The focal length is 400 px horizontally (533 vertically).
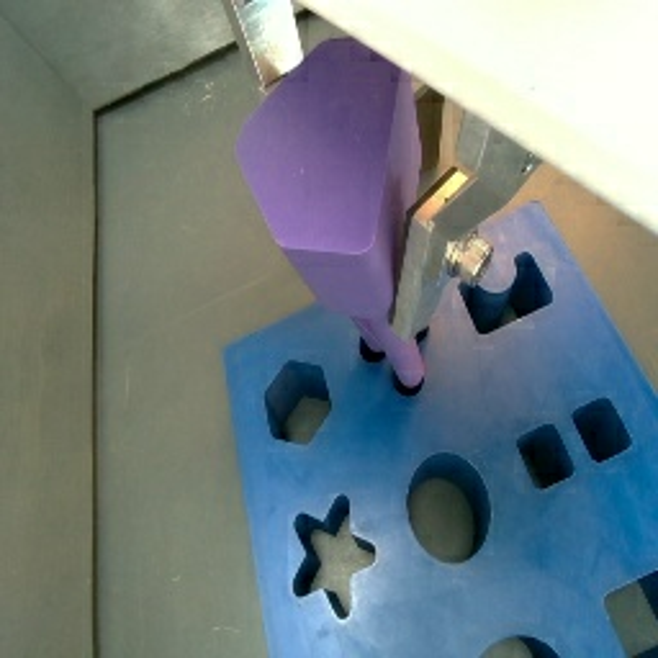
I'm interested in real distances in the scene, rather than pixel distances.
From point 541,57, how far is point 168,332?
0.331 meters

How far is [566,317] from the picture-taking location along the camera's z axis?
240 millimetres

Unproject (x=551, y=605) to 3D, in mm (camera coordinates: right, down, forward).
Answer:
(110, 99, 191)

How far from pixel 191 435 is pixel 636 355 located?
321 millimetres

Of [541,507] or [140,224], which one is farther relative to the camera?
[140,224]

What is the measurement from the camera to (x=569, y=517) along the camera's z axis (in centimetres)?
20.3

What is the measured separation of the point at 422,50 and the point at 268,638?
211mm

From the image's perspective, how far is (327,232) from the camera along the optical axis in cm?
11.8

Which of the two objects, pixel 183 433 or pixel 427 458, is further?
pixel 183 433

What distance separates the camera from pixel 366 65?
13.0 centimetres

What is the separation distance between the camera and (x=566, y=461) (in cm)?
21.7

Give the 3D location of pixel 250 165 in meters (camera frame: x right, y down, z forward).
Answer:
(-0.024, -0.042, 0.134)

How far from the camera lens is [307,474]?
0.233 meters

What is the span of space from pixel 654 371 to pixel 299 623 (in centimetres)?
26.1

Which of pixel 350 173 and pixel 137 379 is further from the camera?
pixel 137 379

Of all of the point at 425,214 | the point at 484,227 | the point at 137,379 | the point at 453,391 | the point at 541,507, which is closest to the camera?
the point at 425,214

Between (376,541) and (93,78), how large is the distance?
484 mm

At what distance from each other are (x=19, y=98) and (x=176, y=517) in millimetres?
360

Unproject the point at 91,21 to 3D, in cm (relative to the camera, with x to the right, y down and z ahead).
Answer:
(-25.7, -26.0, 44.5)

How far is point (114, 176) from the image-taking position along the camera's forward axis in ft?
1.412

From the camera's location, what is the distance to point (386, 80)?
0.126 metres

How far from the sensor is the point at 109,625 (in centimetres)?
26.9

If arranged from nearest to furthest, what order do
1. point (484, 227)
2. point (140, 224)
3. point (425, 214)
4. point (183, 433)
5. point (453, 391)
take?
point (425, 214)
point (453, 391)
point (484, 227)
point (183, 433)
point (140, 224)
